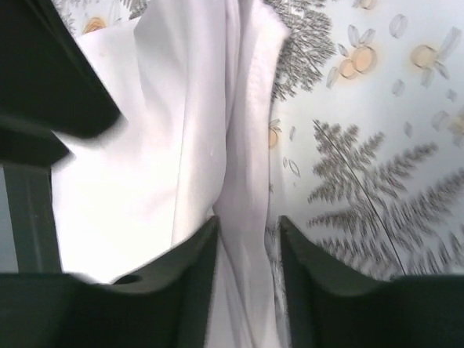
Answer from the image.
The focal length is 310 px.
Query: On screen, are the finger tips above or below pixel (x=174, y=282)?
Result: above
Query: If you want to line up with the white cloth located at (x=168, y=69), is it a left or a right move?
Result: left
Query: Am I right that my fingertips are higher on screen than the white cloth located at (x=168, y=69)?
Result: no
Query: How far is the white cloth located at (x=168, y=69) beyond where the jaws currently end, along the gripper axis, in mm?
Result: about 69 mm
